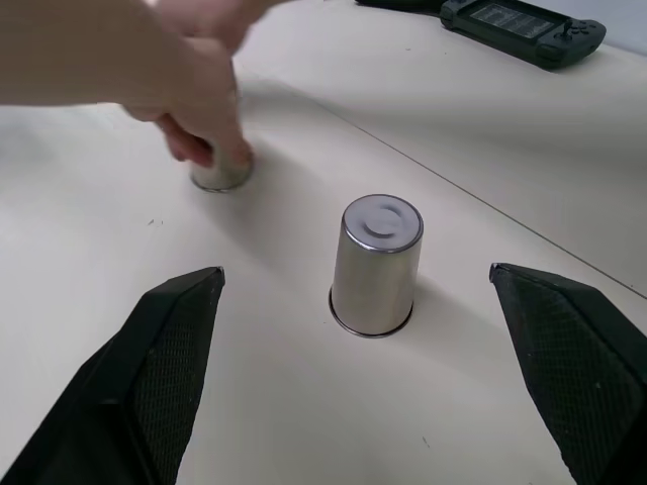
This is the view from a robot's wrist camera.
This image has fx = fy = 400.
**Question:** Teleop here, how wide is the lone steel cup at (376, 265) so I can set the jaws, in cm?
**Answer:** 4.6 cm.

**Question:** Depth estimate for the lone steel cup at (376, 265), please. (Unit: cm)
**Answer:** 21.0 cm.

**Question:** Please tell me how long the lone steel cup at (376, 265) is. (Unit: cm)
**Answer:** 8.8 cm.

